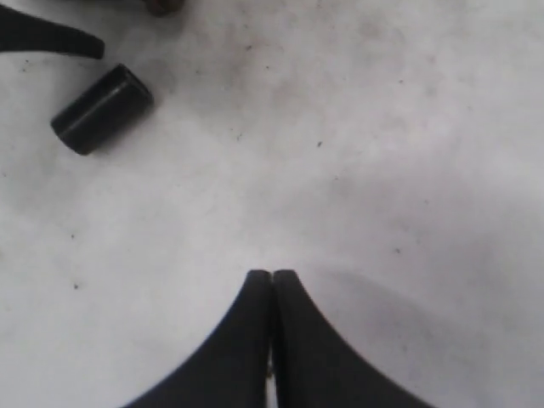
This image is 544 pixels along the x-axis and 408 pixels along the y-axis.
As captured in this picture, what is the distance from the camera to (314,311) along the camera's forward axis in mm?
92

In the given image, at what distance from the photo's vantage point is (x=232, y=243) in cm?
16.0

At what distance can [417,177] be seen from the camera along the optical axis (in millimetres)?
157

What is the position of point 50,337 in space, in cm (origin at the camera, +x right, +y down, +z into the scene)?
(-8.6, 5.9, 16.3)

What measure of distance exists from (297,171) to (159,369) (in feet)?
0.302

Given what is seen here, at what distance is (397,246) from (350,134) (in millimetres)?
46

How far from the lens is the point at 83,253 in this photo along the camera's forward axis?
0.164 meters

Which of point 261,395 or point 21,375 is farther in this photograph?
point 21,375

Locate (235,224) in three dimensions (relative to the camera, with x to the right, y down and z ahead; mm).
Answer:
(-14, 15, 161)

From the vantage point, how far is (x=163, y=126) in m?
0.164

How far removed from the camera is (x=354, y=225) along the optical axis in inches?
6.21

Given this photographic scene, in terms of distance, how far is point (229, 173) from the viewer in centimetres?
16.2

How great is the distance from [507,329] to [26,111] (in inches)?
7.95

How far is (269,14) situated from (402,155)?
75mm

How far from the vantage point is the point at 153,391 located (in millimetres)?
63

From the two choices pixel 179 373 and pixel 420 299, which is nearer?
pixel 179 373

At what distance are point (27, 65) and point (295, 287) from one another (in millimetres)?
144

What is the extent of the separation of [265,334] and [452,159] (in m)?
0.106

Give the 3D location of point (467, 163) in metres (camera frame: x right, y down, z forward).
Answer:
(0.073, -0.008, 0.156)

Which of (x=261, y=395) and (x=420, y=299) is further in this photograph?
(x=420, y=299)

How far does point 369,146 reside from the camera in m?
0.159
